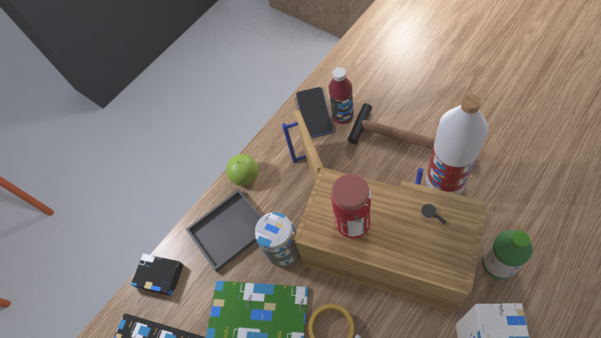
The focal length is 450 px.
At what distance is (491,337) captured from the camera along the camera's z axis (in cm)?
70.0

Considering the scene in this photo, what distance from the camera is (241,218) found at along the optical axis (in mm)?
1064

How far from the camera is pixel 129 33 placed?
202.5cm

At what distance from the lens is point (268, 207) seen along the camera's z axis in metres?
1.071

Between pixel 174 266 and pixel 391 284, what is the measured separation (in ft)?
1.560

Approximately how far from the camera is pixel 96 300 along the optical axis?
1674 millimetres

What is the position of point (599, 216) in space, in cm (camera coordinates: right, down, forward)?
(63.9, 10.2, 95.8)

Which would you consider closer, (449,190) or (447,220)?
(447,220)

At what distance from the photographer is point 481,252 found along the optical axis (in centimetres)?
95.5

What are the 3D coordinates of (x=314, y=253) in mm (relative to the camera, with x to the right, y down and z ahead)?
(28, 166, 878)

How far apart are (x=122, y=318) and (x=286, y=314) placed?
36.2 cm

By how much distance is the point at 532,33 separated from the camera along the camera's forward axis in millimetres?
1215

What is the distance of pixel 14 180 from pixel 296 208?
1565 millimetres

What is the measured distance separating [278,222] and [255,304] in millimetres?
195

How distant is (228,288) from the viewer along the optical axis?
980mm

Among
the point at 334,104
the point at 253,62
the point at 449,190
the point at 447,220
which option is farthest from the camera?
the point at 253,62

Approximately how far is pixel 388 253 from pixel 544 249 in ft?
1.221

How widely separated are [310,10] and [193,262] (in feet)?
4.838

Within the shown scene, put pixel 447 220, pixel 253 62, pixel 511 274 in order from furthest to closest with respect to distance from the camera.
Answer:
pixel 253 62 → pixel 511 274 → pixel 447 220

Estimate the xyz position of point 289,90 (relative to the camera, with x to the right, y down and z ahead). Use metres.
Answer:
(-0.050, -0.356, 2.027)

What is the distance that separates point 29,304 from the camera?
170.0cm

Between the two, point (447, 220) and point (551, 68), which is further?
point (551, 68)
